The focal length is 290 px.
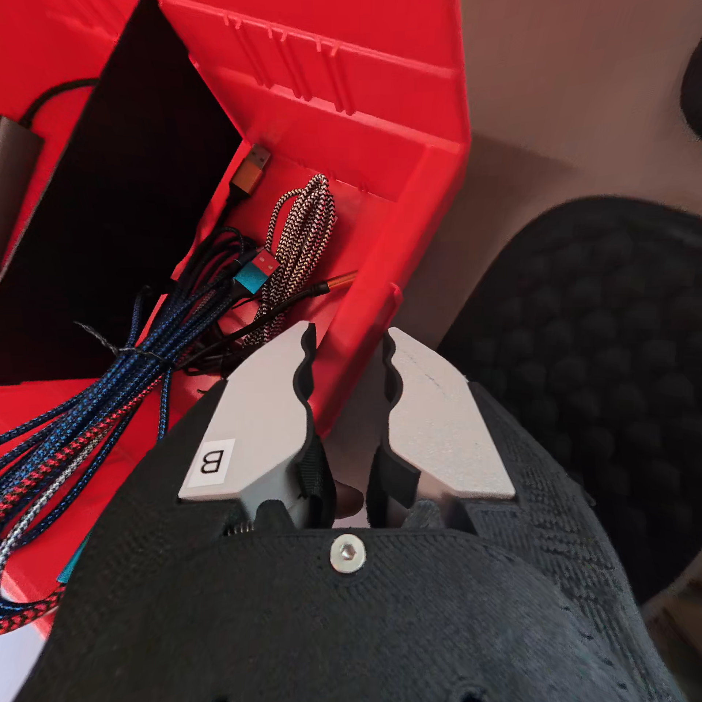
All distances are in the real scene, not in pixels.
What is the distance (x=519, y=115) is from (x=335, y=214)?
0.114m

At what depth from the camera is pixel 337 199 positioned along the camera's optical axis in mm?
177

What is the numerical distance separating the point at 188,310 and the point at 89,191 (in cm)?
6.8

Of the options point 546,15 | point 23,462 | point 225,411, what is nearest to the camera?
point 225,411

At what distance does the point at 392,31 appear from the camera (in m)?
0.090

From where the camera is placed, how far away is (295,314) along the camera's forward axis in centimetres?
17.8

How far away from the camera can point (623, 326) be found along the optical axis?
0.410 ft

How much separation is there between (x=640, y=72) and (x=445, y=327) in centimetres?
15.8

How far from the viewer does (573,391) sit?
12.8cm

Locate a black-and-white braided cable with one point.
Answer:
[300, 227]

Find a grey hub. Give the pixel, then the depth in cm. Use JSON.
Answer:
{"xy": [15, 152], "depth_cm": 20.4}

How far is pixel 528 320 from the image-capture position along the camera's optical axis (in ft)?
0.442

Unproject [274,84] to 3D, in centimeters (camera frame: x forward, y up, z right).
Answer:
(13.6, 12.3, -3.6)

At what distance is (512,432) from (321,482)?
80 mm

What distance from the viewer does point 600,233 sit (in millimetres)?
131

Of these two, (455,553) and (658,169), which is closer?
(455,553)

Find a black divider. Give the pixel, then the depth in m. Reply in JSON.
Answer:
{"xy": [125, 212], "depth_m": 0.157}

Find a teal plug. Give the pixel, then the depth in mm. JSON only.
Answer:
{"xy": [251, 275], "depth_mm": 161}

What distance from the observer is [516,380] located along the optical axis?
0.134m

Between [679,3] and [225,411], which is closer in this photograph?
[225,411]

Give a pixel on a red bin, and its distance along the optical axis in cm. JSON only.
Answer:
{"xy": [380, 159], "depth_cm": 14.2}

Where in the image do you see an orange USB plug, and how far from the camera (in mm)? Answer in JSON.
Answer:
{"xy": [251, 167], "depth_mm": 184}

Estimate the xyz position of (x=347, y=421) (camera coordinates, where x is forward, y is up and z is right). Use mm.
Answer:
(171, -41, -2)
